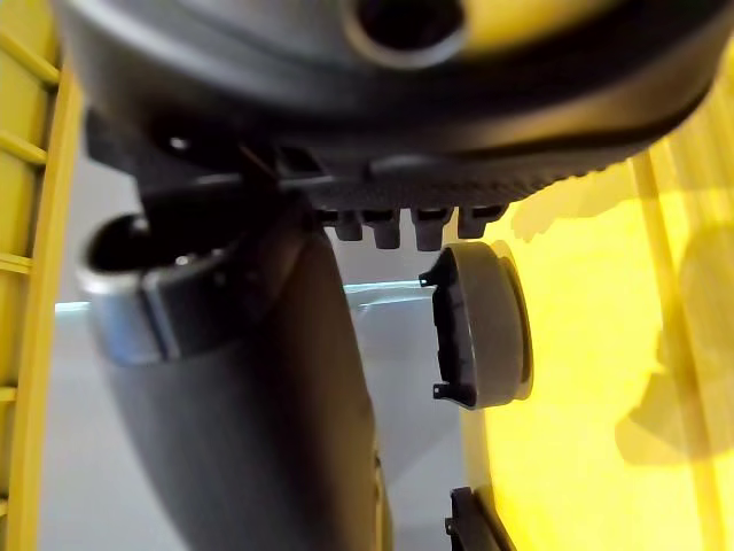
> Estimate the camera's range to the surface at column 349, row 179. [metres] A rough figure will do. Number only.
0.07
> So is the surface at column 194, row 370 further from the camera than 0.03 m, would you say? Write 1 for yes and 0 for no.
1
> If I'm looking through this camera, how far away is the surface at column 125, row 133? [metres] A rough figure will do. Number only.
0.05
> which one closer to camera, the surface at column 544, row 41 or the surface at column 320, row 210?
surface at column 544, row 41
> What distance separates the surface at column 633, row 232 from the camera? [metres] A rough figure will do. Number only.
0.11
> How far back from the lens is the surface at column 660, row 315? [metres] A rough figure will do. Number only.
0.11
